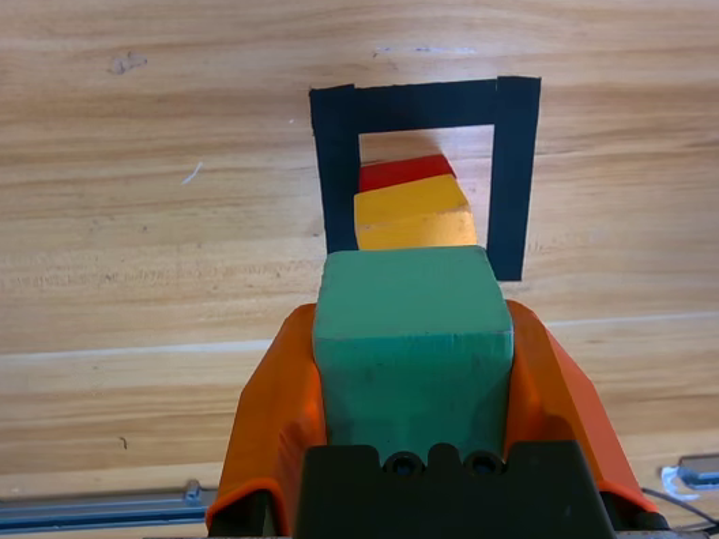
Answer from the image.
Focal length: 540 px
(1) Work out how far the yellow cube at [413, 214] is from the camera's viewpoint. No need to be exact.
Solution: 7 inches
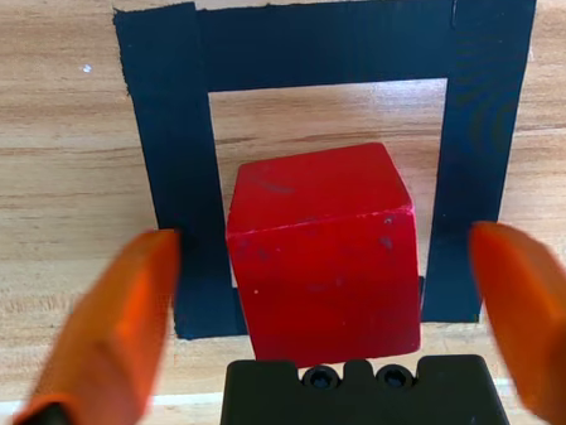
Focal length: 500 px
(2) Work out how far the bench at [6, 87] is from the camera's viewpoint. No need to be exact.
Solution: 5 inches
